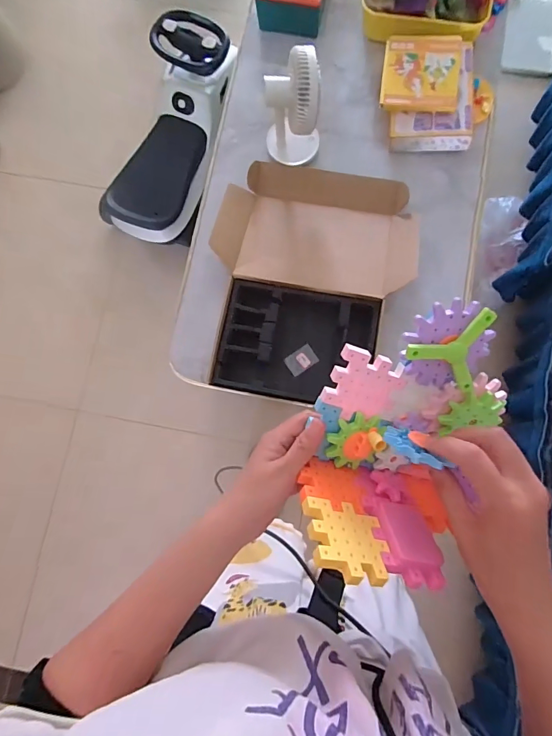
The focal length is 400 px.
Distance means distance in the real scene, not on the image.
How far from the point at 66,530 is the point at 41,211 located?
44.05 inches

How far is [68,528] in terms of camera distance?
1.335m

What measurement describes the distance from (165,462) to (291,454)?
1027mm

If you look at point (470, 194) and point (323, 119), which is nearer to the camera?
point (470, 194)

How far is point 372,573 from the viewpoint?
11.34 inches

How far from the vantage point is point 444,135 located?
38.04 inches

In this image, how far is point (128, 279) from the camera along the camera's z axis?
147.3cm

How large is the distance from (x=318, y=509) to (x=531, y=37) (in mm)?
1936

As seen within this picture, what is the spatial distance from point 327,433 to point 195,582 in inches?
6.34

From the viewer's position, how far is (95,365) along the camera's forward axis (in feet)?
4.733

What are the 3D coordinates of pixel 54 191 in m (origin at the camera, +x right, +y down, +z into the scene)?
(-0.797, -0.639, 1.493)

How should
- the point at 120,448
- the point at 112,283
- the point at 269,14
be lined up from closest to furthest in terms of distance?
the point at 269,14
the point at 120,448
the point at 112,283

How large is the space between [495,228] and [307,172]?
0.743 metres

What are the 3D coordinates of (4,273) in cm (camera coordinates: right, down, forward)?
(-98.6, -34.5, 151.9)

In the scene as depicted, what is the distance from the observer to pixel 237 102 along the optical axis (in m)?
1.098

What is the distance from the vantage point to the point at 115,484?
4.334 feet

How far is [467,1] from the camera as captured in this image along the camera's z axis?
99.4 centimetres

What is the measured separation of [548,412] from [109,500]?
4.248ft

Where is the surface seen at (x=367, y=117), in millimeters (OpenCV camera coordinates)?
(245, -669, 1052)

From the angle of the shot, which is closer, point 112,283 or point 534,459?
point 534,459

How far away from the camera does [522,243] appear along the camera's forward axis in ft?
4.235

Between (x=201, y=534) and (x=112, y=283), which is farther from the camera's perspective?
(x=112, y=283)

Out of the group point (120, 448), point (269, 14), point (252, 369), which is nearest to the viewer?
point (252, 369)
